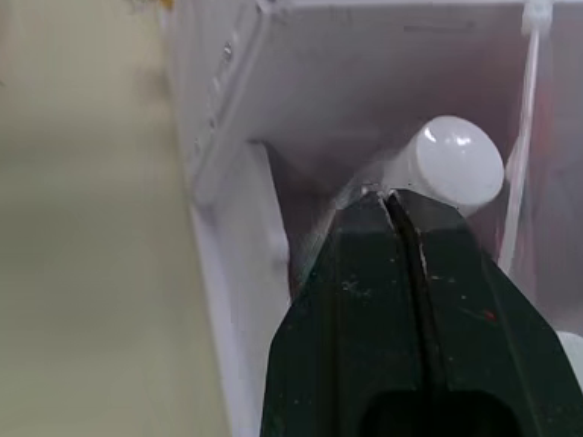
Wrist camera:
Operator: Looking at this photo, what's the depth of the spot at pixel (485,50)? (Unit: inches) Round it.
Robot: Looks like 6 inches.
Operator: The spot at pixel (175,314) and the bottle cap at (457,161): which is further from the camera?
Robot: The spot at pixel (175,314), it's more distant.
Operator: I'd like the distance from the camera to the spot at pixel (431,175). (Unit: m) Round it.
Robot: I'd estimate 0.13 meters.
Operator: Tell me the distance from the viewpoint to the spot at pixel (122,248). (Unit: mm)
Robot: Its depth is about 221 millimeters.
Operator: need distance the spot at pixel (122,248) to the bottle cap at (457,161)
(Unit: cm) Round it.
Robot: They're about 14 centimeters apart.
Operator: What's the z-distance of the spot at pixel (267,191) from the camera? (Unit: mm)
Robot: I'd say 171 millimeters.
